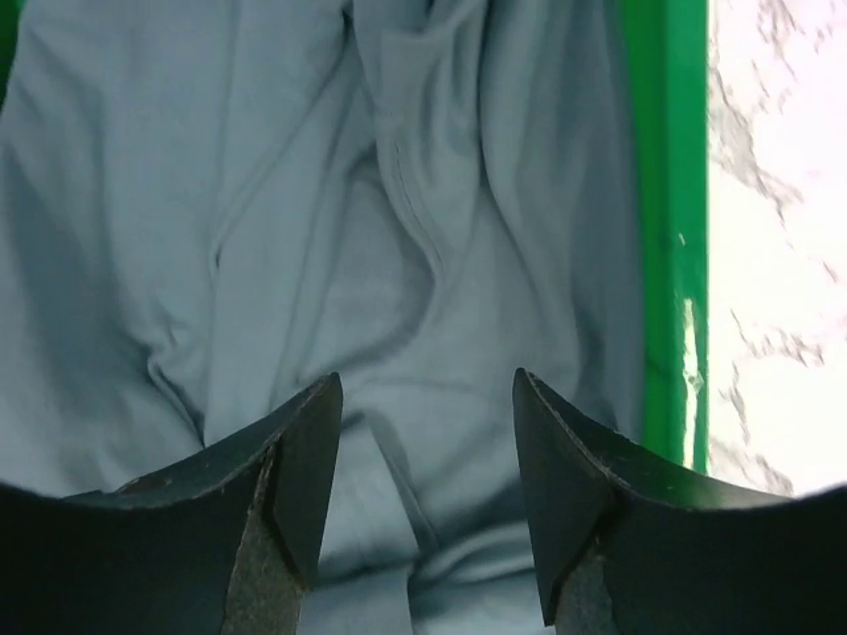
Query: Estimate the straight-line distance from the gripper tips to the cloth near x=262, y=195. Use cm.
Result: 10.8
